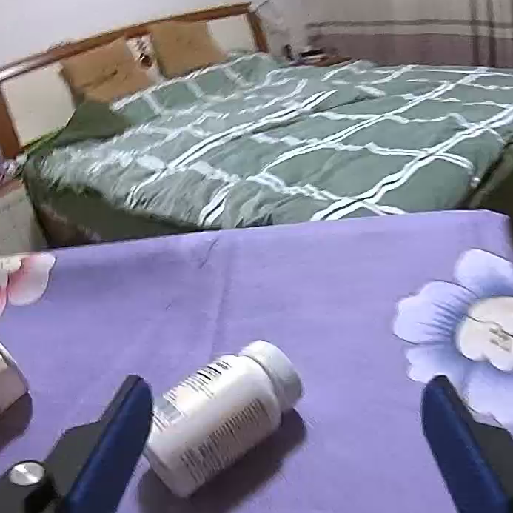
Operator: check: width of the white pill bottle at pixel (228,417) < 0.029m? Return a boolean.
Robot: false
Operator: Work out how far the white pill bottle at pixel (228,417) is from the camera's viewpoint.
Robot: about 196mm
